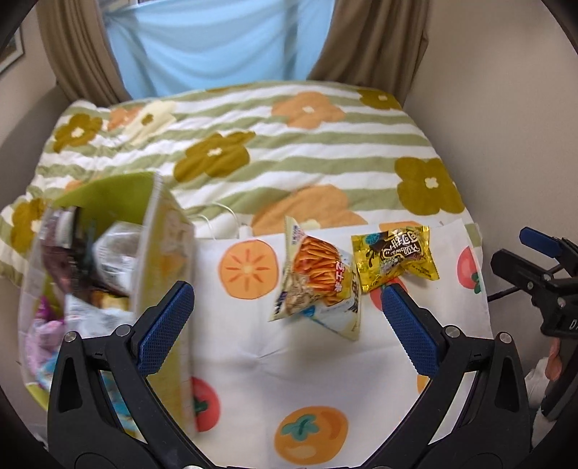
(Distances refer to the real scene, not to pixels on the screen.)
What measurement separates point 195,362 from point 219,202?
1.440 ft

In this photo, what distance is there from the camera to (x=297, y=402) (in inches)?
8.52

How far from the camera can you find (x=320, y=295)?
23.0 centimetres

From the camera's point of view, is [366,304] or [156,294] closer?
[156,294]

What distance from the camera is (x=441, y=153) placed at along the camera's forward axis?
2.868ft

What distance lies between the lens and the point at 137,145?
2.520 ft

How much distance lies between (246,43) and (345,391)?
1539mm

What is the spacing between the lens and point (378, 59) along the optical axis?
3.292 feet

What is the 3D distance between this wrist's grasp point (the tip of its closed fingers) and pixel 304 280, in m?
0.107

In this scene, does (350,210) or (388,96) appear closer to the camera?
(350,210)

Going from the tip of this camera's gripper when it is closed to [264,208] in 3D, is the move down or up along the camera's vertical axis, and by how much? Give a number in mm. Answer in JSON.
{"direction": "up", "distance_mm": 72}

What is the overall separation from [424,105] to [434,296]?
116.1 centimetres

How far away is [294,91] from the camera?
3.024ft

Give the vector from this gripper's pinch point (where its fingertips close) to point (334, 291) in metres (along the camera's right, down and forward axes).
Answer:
(0.051, 0.041, 0.100)

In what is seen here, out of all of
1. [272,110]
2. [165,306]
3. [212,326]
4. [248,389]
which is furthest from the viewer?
[272,110]

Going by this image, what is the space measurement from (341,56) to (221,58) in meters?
0.719

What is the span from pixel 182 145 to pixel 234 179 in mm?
312

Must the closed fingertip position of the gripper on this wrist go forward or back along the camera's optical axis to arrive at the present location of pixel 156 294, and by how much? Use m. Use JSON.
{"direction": "forward", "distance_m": 0.052}

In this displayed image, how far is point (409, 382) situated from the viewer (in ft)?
0.724

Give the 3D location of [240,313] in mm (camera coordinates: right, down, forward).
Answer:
(-65, 124, 279)

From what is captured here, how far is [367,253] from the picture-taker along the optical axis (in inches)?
12.49

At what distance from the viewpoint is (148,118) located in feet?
2.669

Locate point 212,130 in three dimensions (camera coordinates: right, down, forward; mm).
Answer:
(-303, -366, 799)

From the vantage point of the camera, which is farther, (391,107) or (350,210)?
(391,107)

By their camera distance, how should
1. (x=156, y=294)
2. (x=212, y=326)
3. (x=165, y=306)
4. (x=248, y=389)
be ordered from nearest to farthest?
(x=165, y=306)
(x=156, y=294)
(x=248, y=389)
(x=212, y=326)

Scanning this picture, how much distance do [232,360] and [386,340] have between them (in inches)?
8.33

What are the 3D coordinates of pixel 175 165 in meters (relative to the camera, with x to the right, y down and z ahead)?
(-0.396, -0.199, 0.693)
